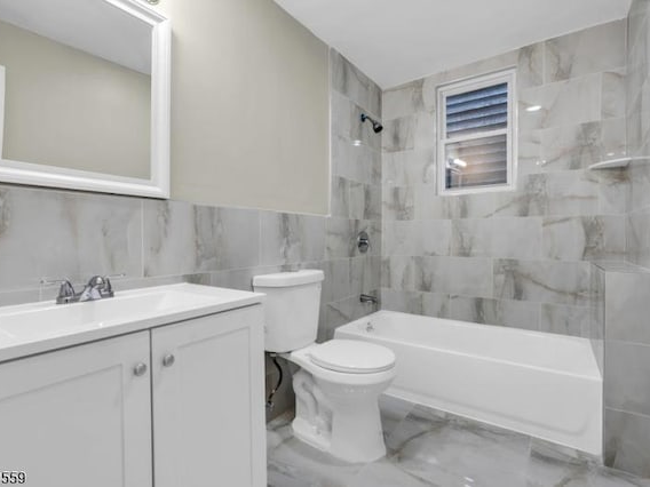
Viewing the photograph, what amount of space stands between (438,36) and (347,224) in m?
1.49

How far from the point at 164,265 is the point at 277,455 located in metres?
1.13

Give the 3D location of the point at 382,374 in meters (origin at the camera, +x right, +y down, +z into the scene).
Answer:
(0.28, 0.63, 1.60)

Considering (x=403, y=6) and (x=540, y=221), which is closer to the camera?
(x=403, y=6)

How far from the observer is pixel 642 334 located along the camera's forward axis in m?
1.51

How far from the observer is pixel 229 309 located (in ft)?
3.61

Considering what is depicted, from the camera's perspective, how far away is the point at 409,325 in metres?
2.84

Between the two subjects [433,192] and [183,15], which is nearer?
[183,15]

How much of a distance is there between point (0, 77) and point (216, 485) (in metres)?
1.44

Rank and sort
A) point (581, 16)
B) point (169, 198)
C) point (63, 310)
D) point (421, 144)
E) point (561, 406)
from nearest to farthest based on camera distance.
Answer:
point (63, 310)
point (169, 198)
point (561, 406)
point (581, 16)
point (421, 144)

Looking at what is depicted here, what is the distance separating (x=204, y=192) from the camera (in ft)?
5.34

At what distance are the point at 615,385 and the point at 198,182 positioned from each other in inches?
87.4

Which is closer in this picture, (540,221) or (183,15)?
(183,15)

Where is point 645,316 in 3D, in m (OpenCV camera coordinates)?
(1.46, 0.33, 1.50)

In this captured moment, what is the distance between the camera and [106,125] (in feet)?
4.24

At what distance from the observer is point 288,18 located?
7.01 ft

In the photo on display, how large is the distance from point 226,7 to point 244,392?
1831mm

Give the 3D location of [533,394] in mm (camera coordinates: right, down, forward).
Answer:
(1147, 832, 1816)

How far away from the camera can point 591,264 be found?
2201mm

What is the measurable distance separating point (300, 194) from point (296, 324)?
33.4 inches

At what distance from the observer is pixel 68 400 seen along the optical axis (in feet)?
2.44

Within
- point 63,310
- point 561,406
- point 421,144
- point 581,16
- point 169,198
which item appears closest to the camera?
point 63,310

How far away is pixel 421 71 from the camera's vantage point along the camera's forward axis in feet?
9.28
